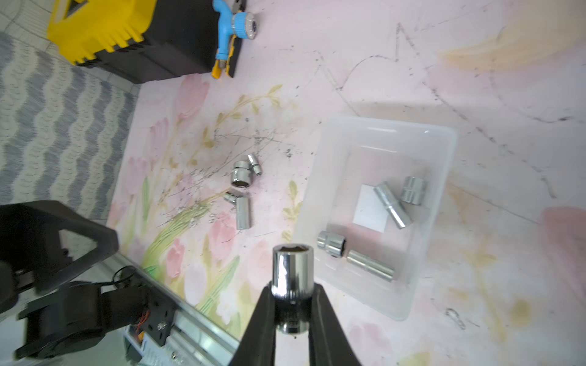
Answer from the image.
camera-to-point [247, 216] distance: 319mm
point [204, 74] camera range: 447mm
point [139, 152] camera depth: 530mm
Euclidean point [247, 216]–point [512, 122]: 322mm
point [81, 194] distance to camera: 542mm
